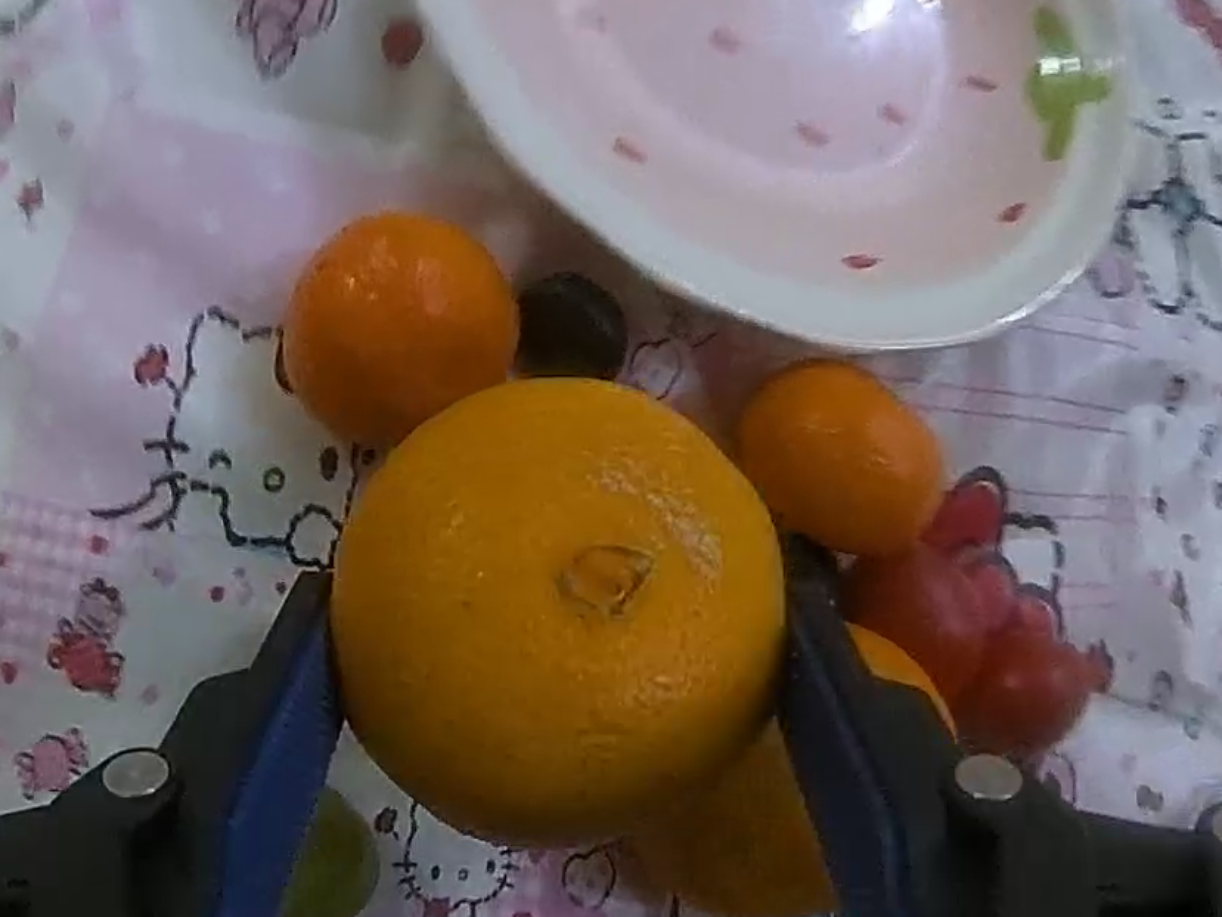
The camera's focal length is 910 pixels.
Q: Judging by the image, which way, down or up, should the orange located at [557, 578] go to reach the dark round fruit located at [573, 331]? Answer in JSON.
A: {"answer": "up"}
Q: Would getting the dark round fruit located at [573, 331] to the orange located at [557, 578] involve moving it closer to the camera or farther from the camera? Answer in JSON.
A: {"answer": "closer"}
Q: Picture-wise, is the orange located at [557, 578] up or down from the green fruit located at [335, 870]? Answer in JSON.
A: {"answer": "up"}
